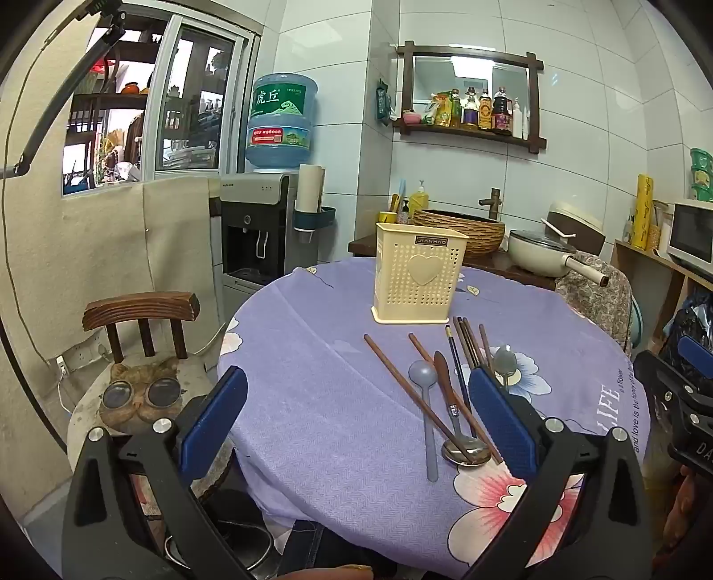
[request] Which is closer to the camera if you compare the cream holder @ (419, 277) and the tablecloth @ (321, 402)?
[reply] It looks like the tablecloth is nearer.
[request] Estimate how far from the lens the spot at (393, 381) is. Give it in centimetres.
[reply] It's roughly 31.1 centimetres from the lens.
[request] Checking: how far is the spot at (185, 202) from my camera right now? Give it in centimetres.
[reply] Roughly 83.8 centimetres.
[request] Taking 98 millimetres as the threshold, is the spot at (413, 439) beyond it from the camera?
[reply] yep
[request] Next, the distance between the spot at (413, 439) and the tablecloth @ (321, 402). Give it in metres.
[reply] Best guess: 0.103 metres.
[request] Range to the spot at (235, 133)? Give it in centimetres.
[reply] Maybe 97.5 centimetres.
